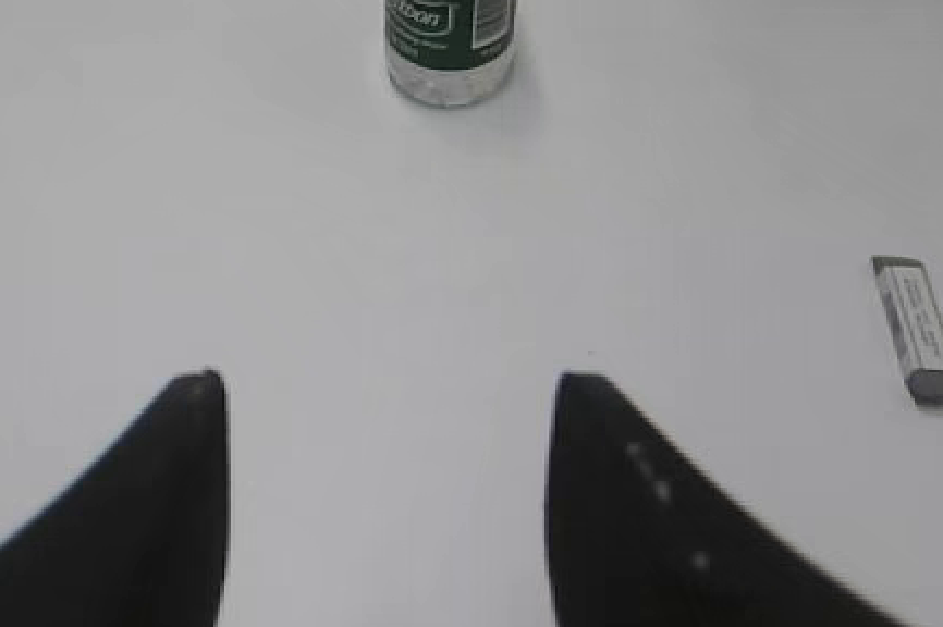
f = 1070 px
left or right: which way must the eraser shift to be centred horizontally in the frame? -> left
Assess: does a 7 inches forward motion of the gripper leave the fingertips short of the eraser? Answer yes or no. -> yes
